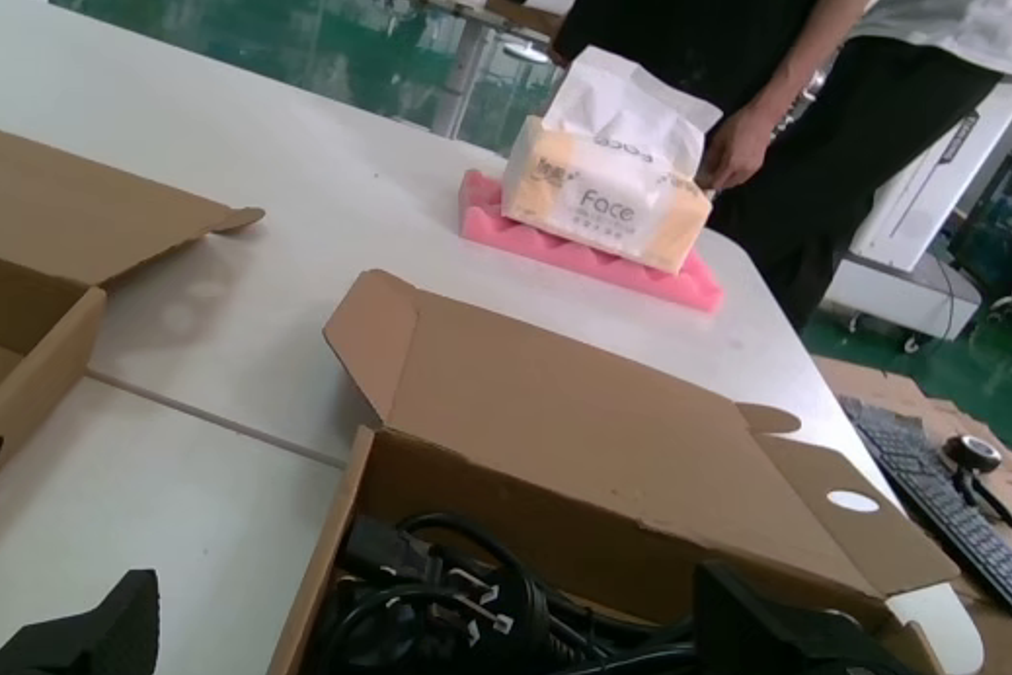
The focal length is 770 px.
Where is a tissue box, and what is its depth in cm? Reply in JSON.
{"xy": [611, 188], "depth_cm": 62.1}
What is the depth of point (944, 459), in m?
1.26
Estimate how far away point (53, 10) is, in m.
0.91
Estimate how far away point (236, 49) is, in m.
4.17
